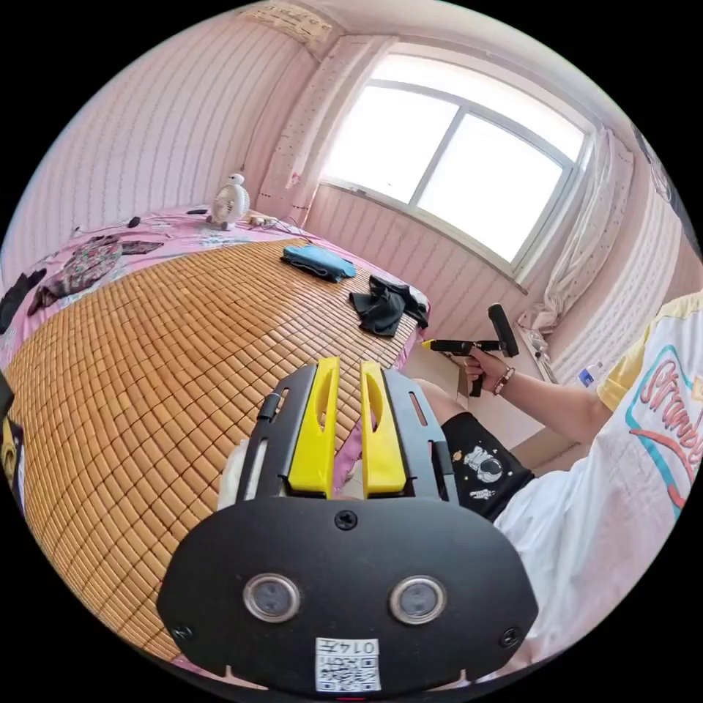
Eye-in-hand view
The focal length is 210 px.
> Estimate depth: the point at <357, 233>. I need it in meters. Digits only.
1.72
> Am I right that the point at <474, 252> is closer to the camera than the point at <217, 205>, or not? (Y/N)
N
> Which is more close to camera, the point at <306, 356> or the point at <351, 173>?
point at <306, 356>
